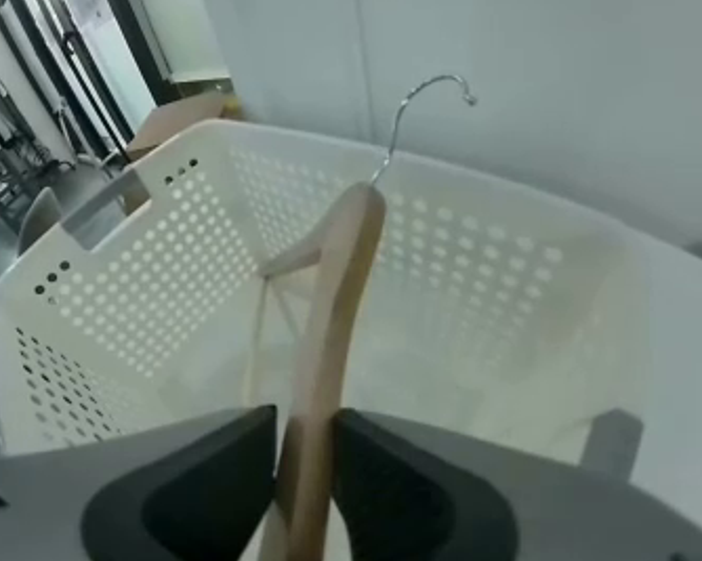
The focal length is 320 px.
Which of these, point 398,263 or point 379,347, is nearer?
point 398,263

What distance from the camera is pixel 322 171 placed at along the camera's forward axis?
23.1cm

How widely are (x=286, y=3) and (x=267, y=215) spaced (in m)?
0.52

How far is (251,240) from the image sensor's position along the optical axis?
14.29 inches

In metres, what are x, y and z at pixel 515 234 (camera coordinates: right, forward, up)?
(0.096, 0.176, 0.025)

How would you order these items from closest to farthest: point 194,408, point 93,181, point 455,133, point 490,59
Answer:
point 194,408 → point 490,59 → point 455,133 → point 93,181

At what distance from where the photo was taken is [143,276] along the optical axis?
278mm

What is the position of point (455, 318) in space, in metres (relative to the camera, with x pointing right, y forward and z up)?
(0.084, 0.254, -0.031)

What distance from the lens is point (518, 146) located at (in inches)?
20.63

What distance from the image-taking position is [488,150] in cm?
56.0

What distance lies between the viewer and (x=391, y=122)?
621 mm

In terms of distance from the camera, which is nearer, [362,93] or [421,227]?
[421,227]

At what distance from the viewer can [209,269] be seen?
340 millimetres

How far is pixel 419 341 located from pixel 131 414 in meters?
0.29

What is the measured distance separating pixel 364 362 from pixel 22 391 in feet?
0.95

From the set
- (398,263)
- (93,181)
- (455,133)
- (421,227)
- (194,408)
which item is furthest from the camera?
(93,181)

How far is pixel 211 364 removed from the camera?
1.122ft

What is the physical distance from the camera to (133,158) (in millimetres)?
731

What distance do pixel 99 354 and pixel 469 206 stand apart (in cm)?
35.3

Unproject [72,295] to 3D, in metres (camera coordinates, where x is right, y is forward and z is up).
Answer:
(-0.249, 0.222, -0.018)

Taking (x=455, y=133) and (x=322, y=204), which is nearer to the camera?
(x=322, y=204)

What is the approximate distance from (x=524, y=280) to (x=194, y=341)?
1.140 ft

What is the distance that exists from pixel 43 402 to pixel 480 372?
33.9cm
